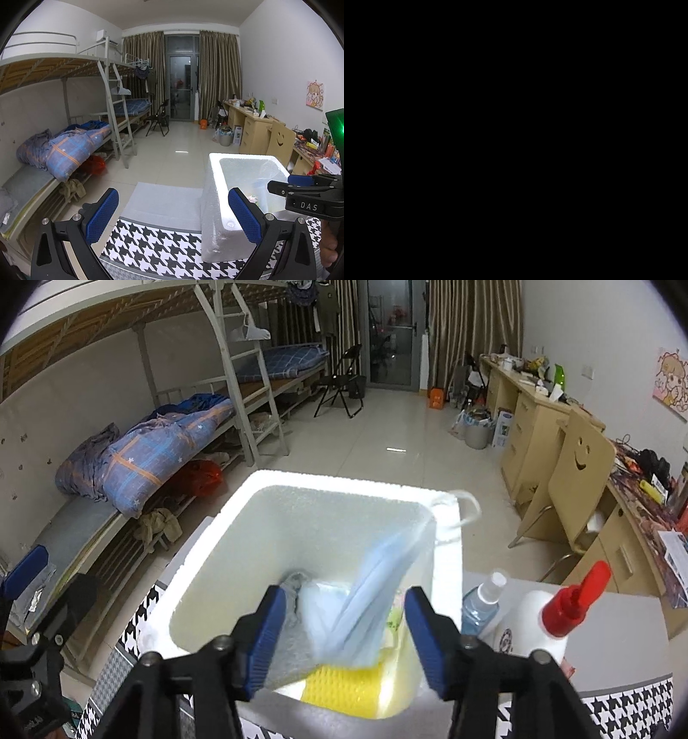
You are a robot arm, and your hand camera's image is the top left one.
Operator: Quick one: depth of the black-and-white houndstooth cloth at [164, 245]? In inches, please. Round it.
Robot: ~9 inches
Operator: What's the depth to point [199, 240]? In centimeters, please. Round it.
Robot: ~24 centimeters
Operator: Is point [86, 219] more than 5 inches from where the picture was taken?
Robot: no
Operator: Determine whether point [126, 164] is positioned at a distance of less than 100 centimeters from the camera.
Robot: no
